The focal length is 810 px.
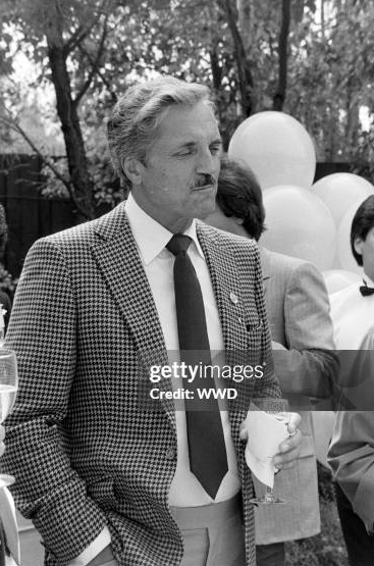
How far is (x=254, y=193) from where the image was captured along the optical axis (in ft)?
7.36

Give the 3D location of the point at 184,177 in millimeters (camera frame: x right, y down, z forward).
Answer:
(-4, -200, 1540)

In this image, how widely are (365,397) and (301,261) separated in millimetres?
493

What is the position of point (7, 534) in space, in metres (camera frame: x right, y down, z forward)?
(-0.26, 0.37, 1.18)

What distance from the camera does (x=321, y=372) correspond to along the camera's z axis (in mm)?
2121

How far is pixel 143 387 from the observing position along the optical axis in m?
1.47

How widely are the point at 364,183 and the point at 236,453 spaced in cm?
255

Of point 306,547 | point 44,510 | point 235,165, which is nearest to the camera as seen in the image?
point 44,510

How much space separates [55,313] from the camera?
4.76 feet

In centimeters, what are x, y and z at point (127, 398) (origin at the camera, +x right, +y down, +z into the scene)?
(-11, 21, 147)

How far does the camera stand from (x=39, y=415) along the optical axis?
145cm

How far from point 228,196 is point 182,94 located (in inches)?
27.6

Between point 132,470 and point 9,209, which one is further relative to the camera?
point 9,209

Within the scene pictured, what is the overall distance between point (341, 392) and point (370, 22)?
2913 mm

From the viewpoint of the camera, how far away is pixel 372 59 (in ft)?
14.7

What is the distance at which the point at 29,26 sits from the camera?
3.53 meters

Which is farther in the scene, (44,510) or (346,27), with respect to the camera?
(346,27)

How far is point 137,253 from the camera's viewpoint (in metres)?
1.56

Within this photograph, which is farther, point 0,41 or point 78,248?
point 0,41

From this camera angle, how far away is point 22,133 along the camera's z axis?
412 cm

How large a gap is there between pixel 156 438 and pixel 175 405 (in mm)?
77

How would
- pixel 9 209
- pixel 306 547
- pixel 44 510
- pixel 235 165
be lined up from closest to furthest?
pixel 44 510 → pixel 235 165 → pixel 306 547 → pixel 9 209

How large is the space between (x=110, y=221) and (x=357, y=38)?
3.35 metres
